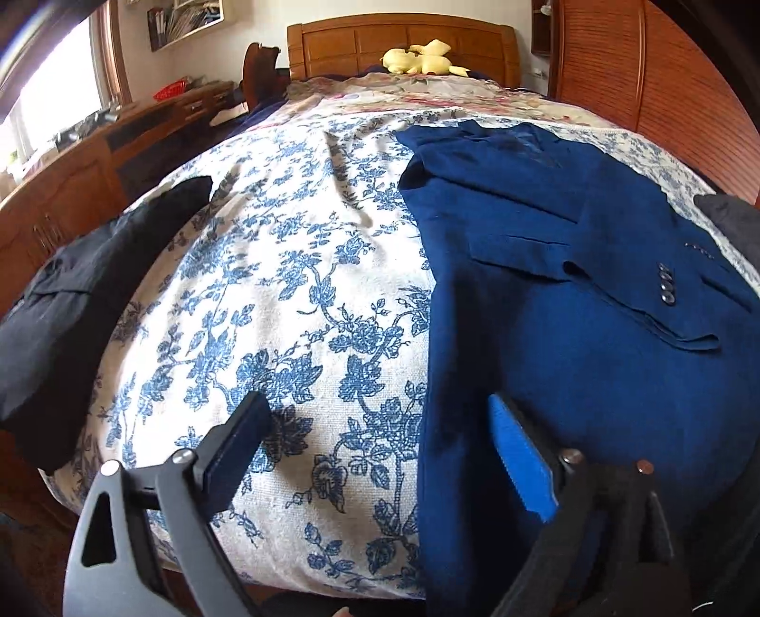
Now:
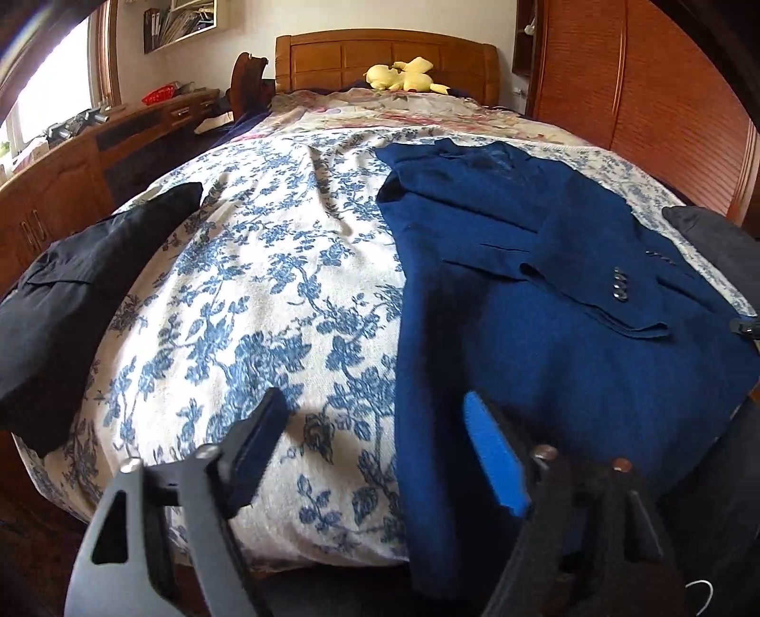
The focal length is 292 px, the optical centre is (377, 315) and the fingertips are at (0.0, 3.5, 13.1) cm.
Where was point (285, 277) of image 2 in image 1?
[296, 279]
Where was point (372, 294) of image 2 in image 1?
[394, 299]
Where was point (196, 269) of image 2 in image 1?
[201, 271]
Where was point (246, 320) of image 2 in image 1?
[250, 334]
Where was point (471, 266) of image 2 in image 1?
[506, 265]
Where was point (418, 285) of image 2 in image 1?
[446, 284]
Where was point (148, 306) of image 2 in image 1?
[150, 314]
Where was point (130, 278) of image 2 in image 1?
[133, 283]
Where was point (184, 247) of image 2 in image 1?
[190, 247]
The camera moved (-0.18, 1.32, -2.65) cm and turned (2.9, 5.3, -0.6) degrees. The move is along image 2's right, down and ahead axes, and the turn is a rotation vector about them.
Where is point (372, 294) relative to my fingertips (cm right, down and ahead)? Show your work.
Same point in image 1: (394, 299)
Lens distortion: small
Without the rotation = (394, 299) rotated by (-2.9, -5.3, 0.6) degrees = (367, 314)
Shift in y = 314 - 294 = 20 px
Pixels from centre = 314 - 315 = -1 px
Depth = (focal length * move down - pixels from centre * move ahead) / shift = (292 * 1.32 - (-1) * (-2.65)) / 20 = (385.44 - 2.65) / 20 = 382.79 / 20 = 19.1 cm
Right of the camera = (x - centre x) * depth / focal length = (372 - 377) * 19.1 / 292 = -0.3 cm
Down from the camera = (y - centre y) * depth / focal length = (294 - 315) * 19.1 / 292 = -1.4 cm
Offset = (right, down, depth) - fingertips = (-0.3, -1.4, 19.1) - (0.0, 3.5, 13.1) = (-0.3, -4.9, 6.0) cm
Between the fingers? no
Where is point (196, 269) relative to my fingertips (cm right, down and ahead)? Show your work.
Same point in image 1: (201, 271)
Lens distortion: too large to triangulate
Depth ≈ 21.4 cm
Right of the camera ≈ -15.5 cm
Down from the camera ≈ -3.9 cm
Offset = (right, down, depth) - fingertips = (-15.5, -3.9, 21.4) - (0.0, 3.5, 13.1) = (-15.5, -7.4, 8.3) cm
Between the fingers? no
